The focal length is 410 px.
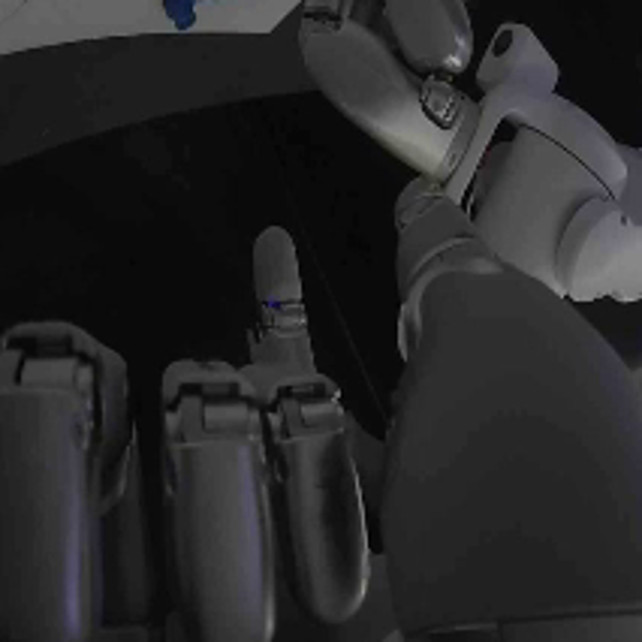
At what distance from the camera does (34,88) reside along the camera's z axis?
242 millimetres

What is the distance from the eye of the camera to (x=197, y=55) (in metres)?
0.365

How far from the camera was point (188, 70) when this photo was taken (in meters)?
0.384

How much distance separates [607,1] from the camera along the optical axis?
907 mm

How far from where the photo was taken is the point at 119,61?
0.952 feet

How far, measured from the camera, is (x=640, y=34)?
890 millimetres
